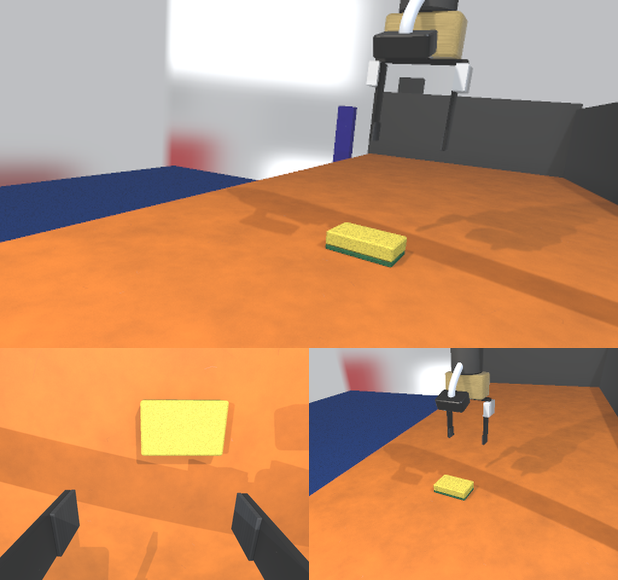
Of the spot at (118, 400) and the spot at (238, 562), which lies nearer to the camera?
spot at (118, 400)
What depth does the camera see the sponge at (183, 427) at? Use cm. Digits only.
21.3
What is the depth value of the spot at (255, 354)? Use cm. Digits only.
21.2
Now determine: the spot at (264, 501) or the spot at (272, 420), which is farther from the camera?
spot at (264, 501)
So is the spot at (179, 384) further from the camera than 9 cm, would you say?
yep
Kindly provide the distance between the spot at (179, 384) and the sponge at (183, 427). Use cm. Digits only.
4.9
How far away from the viewer does the spot at (260, 381) sit? Use cm. Digits only.
22.1
